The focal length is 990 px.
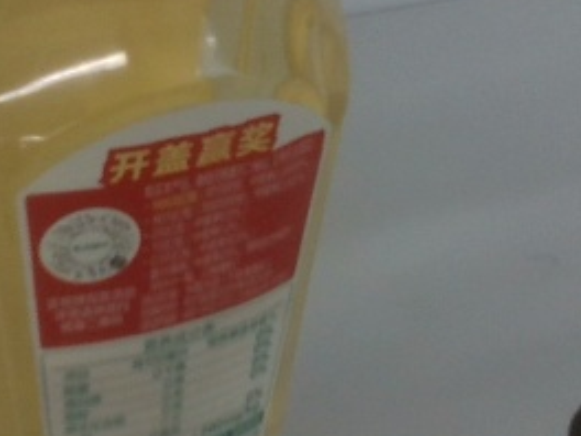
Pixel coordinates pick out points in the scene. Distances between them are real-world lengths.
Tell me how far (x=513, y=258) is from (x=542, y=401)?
0.175ft

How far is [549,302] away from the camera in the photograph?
0.29 m

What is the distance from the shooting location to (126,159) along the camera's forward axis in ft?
0.39

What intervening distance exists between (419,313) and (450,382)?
0.02m

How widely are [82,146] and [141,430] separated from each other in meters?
0.06

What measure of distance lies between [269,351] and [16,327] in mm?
43

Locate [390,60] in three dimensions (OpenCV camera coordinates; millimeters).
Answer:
(37, -58, 373)

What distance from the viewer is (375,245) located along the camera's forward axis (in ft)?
0.97

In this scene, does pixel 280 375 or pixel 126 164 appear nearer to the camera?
pixel 126 164

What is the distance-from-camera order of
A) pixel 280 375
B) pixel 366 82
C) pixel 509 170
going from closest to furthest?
1. pixel 280 375
2. pixel 509 170
3. pixel 366 82

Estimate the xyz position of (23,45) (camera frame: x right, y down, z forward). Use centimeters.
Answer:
(-4.2, -2.7, 15.4)

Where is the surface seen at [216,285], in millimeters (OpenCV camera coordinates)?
(-10, 9, 139)

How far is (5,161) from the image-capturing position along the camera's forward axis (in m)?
0.12

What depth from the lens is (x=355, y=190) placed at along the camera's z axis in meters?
0.31

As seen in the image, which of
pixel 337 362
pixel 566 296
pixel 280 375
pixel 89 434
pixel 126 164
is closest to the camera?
pixel 126 164

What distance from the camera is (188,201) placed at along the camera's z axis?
0.415 feet

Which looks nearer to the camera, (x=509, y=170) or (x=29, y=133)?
(x=29, y=133)

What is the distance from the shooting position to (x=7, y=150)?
12.4 cm

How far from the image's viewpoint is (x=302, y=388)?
0.830 ft

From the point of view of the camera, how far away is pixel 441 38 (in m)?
0.39

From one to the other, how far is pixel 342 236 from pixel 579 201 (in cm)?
8.2

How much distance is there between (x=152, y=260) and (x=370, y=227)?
0.18 meters

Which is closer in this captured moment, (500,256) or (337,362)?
(337,362)
